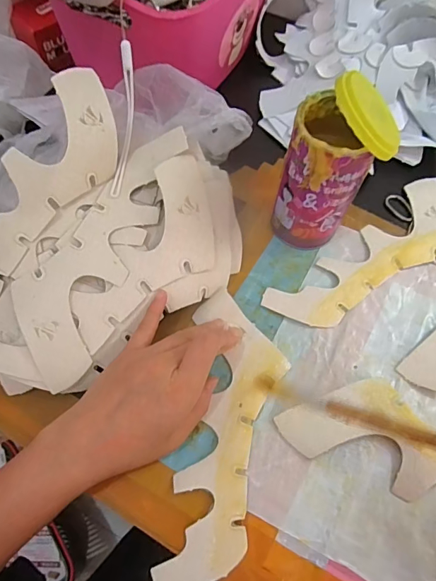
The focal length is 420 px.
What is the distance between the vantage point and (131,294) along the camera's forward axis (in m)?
0.34

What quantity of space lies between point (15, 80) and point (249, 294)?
0.31 meters

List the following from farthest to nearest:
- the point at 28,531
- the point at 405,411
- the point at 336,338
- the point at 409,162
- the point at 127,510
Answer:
the point at 409,162 > the point at 336,338 > the point at 405,411 > the point at 127,510 > the point at 28,531

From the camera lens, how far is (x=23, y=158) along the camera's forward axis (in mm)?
325

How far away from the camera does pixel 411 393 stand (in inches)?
13.48

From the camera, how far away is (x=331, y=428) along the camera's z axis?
317 mm

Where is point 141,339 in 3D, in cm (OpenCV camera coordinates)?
(-6.0, 3.9, 32.0)

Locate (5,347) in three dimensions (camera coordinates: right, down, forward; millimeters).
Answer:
(-163, 44, 309)

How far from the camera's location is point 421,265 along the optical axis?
40.4 centimetres

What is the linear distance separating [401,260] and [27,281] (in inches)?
12.95

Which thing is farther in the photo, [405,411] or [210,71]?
[210,71]

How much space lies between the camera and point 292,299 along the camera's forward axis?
0.38m

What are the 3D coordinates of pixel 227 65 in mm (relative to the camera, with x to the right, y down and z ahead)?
(9, -254, 493)

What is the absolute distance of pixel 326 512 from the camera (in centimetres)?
29.6

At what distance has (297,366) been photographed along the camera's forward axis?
1.150 ft

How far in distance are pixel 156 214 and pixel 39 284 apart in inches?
4.39

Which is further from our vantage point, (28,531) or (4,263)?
(4,263)

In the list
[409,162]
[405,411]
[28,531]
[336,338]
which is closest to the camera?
[28,531]

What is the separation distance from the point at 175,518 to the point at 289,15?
0.62 metres

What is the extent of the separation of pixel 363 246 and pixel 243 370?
0.17 meters

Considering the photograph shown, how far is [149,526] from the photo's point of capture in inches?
11.38

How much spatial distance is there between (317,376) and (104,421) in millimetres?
176

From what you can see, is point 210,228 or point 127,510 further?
point 210,228
